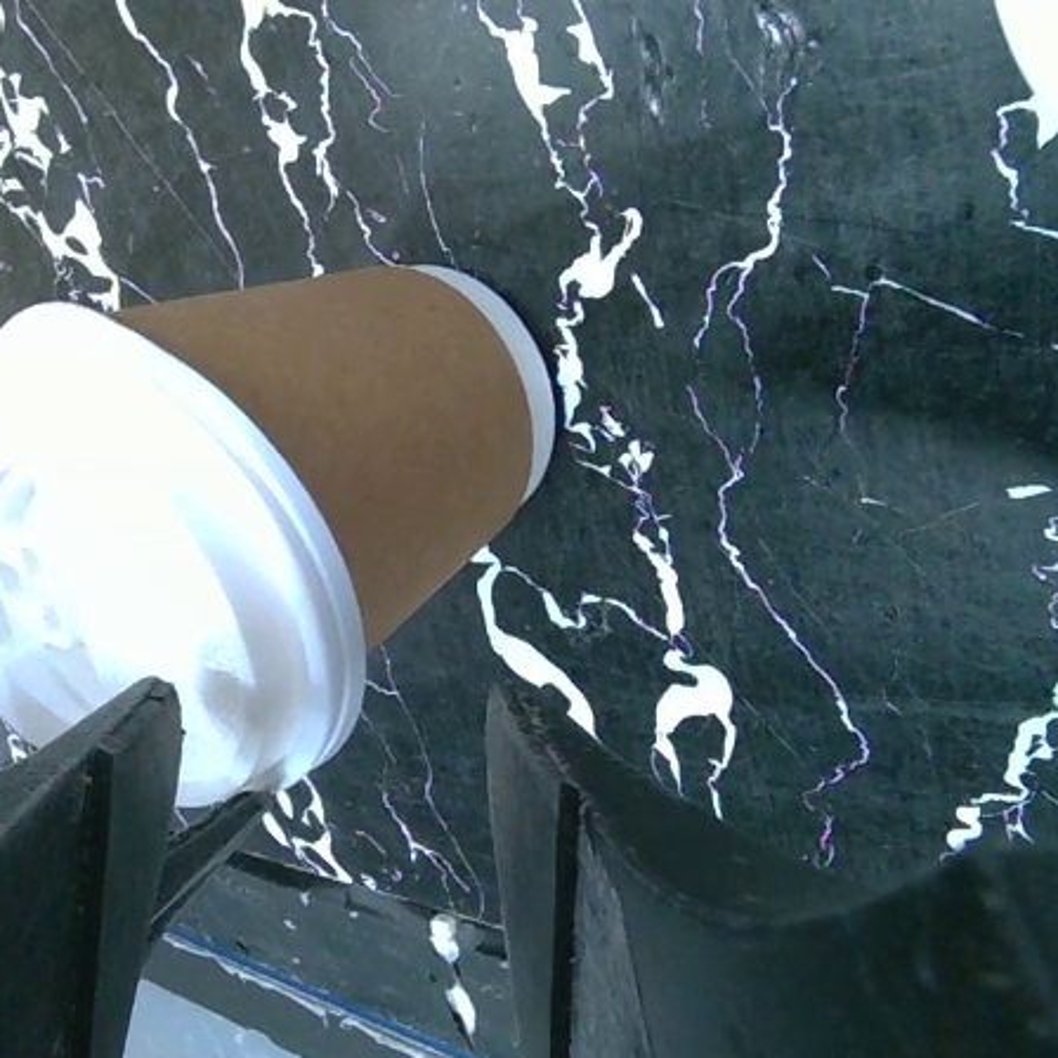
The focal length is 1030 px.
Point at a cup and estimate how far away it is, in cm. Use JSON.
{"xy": [213, 473], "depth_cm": 14.6}
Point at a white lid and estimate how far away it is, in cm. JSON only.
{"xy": [116, 541], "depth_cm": 15.7}
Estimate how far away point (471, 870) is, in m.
0.330
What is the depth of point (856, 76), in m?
0.158
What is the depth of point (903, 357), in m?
0.174
